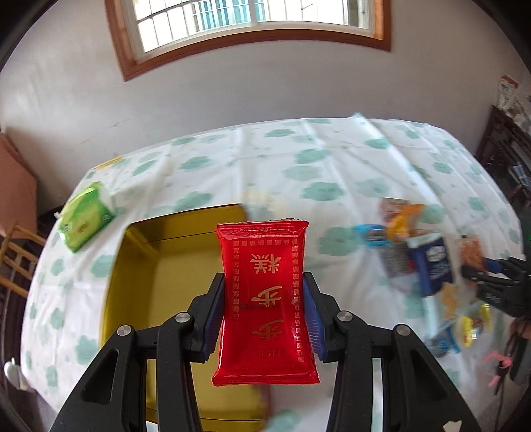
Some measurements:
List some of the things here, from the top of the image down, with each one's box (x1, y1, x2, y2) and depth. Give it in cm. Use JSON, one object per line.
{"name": "yellow open box", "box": [100, 205, 269, 432], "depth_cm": 25.4}
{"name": "dark blue snack packet", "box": [406, 233, 453, 297], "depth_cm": 17.6}

